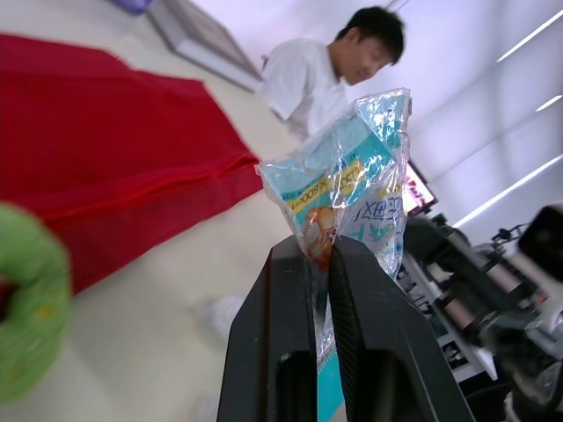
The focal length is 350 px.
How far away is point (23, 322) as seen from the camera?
0.130 m

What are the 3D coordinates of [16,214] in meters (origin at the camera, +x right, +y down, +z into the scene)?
(-0.105, 0.000, 0.134)

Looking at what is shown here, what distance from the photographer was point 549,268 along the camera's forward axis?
0.710 feet

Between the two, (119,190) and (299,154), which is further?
(119,190)

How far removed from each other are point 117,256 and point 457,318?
22.0cm

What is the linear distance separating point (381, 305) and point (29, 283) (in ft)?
0.476

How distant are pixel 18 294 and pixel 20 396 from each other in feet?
0.127

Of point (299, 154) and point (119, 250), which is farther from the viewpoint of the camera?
point (119, 250)

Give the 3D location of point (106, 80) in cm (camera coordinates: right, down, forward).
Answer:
(-15.2, -11.6, 29.4)

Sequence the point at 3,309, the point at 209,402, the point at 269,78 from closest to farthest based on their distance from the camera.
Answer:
the point at 3,309
the point at 209,402
the point at 269,78

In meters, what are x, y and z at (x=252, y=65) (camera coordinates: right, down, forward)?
(-0.063, -0.313, 0.722)

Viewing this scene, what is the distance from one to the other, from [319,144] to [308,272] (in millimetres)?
41

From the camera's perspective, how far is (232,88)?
25.76 inches

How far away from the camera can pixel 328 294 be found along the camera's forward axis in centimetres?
8.7

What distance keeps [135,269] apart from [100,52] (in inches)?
8.80

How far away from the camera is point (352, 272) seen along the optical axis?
0.072m

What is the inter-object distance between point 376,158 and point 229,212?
0.861ft

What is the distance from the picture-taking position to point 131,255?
21.3cm

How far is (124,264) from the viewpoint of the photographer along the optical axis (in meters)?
0.206

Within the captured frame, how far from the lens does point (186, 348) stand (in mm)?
210

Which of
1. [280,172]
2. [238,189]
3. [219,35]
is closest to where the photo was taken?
[280,172]

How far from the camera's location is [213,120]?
445 millimetres

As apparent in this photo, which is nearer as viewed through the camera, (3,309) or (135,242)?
(3,309)
